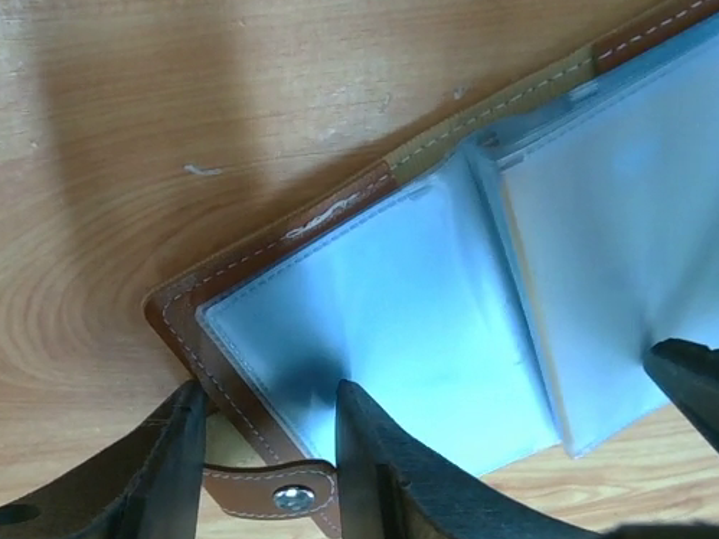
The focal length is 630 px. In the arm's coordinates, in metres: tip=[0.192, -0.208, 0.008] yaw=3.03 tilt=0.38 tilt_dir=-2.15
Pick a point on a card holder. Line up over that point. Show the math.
Card holder: pixel (409, 287)
Going straight down, the gripper lands at: (269, 392)
Gap right in the image ≈ 0.030 m
Gap up in the image ≈ 0.028 m
Image right, in the arm's axes = (cos(yaw), sin(yaw)) = (cos(3.03), sin(3.03)) = (-0.994, 0.111)
Image up, in the arm's axes = (-sin(yaw), cos(yaw)) = (-0.111, -0.994)
Move = gap right × image right + gap up × image up = 0.030 × (-0.994, 0.111) + 0.028 × (-0.111, -0.994) = (-0.033, -0.025) m
Goal = tip + move = (0.192, -0.208) + (-0.033, -0.025) = (0.159, -0.233) m
Length of the move = √((-0.033)² + (-0.025)²) = 0.041 m
Lined up to begin with (within 0.02 m)? 0.041 ≥ 0.02, so no
